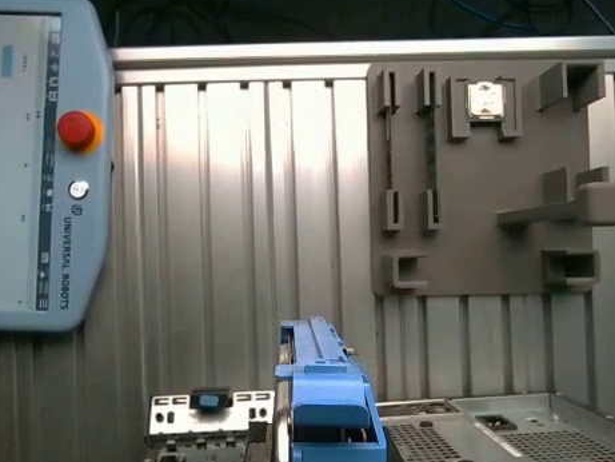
The scene depth at the spot at pixel column 32, row 3 is 0.448 meters.
The scene depth at the spot at pixel column 567, row 138 is 0.508 meters.
The scene depth at the spot at pixel column 196, row 183 is 0.485 meters.
The scene depth at the spot at pixel column 391, row 226 is 0.467 meters.
The scene depth at the spot at pixel column 74, row 327 is 0.440 meters.
The scene depth at the spot at pixel column 19, row 395 is 0.461 meters.
The estimated depth of the spot at pixel column 592, row 148 from the camera is 0.517 meters.
